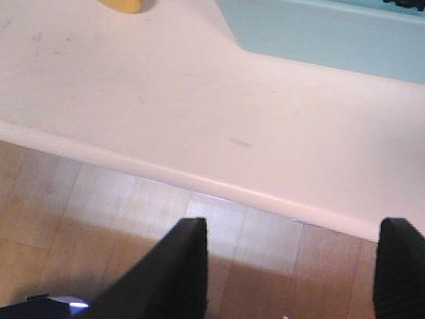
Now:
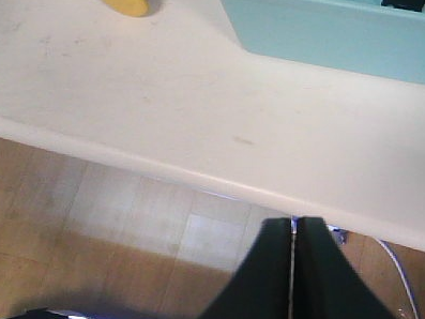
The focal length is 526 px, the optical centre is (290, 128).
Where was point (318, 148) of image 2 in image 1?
[316, 150]
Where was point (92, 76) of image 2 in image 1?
[85, 75]
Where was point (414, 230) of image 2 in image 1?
hidden
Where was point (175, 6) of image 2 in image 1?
[169, 2]
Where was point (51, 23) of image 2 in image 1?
[42, 19]
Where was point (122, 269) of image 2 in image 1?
[123, 255]
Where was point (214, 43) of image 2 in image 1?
[210, 41]
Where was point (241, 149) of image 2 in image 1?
[237, 151]
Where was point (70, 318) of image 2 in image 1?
[70, 305]
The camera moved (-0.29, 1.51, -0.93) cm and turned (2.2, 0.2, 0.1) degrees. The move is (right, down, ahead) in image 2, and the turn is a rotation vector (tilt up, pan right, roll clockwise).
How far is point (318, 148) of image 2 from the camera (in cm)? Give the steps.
In image 1: (316, 150)
Lens distortion: small
Without the rotation = (316, 150) rotated by (-2.2, -0.2, -0.1) degrees = (314, 170)
Parallax in y = 170 - 148 = 22 px
Pixels from centre = 170 - 128 = 42 px
Depth = (focal length * move down - pixels from centre * move ahead) / parallax = (526 * 1.51 - 42 * (-0.93)) / 22 = (794.26 - (-39.06)) / 22 = 833.32 / 22 = 37.9 cm
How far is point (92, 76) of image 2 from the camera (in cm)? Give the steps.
In image 1: (85, 75)
Lens distortion: small
Without the rotation = (85, 75) rotated by (-2.2, -0.2, -0.1) degrees = (83, 96)
Parallax in y = 96 - 76 = 20 px
Pixels from centre = 96 - 128 = -32 px
Depth = (focal length * move down - pixels from centre * move ahead) / parallax = (526 * 1.51 - (-32) * (-0.93)) / 20 = (794.26 - 29.76) / 20 = 764.5 / 20 = 38.2 cm
